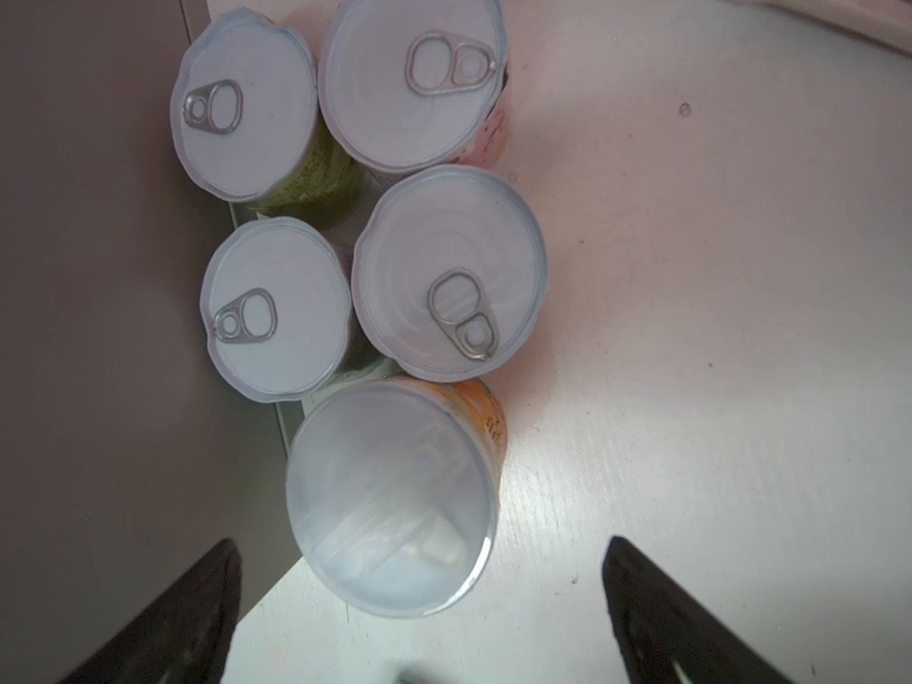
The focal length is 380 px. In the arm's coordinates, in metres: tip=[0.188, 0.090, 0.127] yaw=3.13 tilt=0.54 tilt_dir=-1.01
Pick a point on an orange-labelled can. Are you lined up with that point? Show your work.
Orange-labelled can: pixel (393, 497)
Spot straight below the gripper: (438, 511)
Offset right in the picture ≈ -0.014 m
Offset up in the picture ≈ 0.003 m
Picture right, in the arm's axes = (cos(yaw), sin(yaw)) = (cos(3.13), sin(3.13)) = (-1.000, 0.012)
Picture up, in the arm's axes = (-sin(yaw), cos(yaw)) = (-0.012, -1.000)
Move = offset right × picture right + offset up × picture up = -0.014 × (-1.000, 0.012) + 0.003 × (-0.012, -1.000) = (0.014, -0.003) m
Goal = tip + move = (0.188, 0.090) + (0.014, -0.003) = (0.202, 0.087) m
Length of the move = √(0.014² + (-0.003)²) = 0.014 m
Lined up (within 0.02 m)? 0.014 < 0.02, so yes
